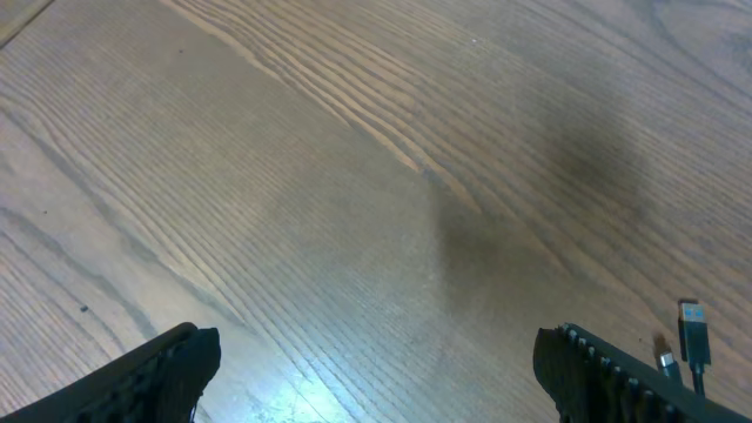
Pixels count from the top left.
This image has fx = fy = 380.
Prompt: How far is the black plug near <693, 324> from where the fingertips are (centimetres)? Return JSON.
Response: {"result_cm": 28.2}

